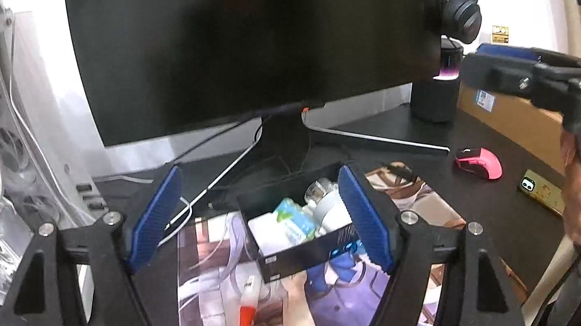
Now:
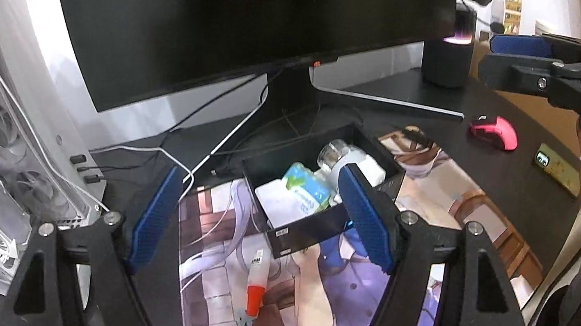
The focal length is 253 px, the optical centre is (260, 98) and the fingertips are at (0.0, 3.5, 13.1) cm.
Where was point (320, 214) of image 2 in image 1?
[307, 244]
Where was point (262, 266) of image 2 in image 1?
[253, 289]
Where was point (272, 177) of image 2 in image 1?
[264, 211]
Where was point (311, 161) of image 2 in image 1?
[299, 196]
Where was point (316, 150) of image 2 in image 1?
[304, 187]
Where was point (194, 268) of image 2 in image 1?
[191, 291]
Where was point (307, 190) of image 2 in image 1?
[295, 223]
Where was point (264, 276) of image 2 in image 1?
[255, 299]
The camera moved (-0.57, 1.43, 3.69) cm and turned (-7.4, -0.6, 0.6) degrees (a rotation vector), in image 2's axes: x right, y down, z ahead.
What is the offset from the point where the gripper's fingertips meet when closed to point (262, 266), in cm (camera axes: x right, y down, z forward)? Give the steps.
In image 1: (253, 289)
Lens distortion: too large to triangulate
Depth ≈ 23.6 cm
Right of the camera ≈ 0.3 cm
Down from the camera ≈ 18.7 cm
Offset = (right, down, depth) - fingertips = (0.3, 18.7, 23.6) - (0.0, 3.5, 13.1) = (0.3, 15.2, 10.5) cm
Between the fingers? no
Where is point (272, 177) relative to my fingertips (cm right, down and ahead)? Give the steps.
In image 1: (264, 211)
Lens distortion: small
Corrected for the turn = (264, 211) rotated by (7.4, 0.6, -0.6) degrees = (267, 174)
Parallax in x = 267 - 272 = -5 px, too small to triangulate
Depth ≈ 35.2 cm
Right of the camera ≈ 1.8 cm
Down from the camera ≈ 11.4 cm
Offset = (right, down, depth) - fingertips = (1.8, 11.4, 35.2) - (0.0, 3.5, 13.1) = (1.8, 7.9, 22.1) cm
Between the fingers? no
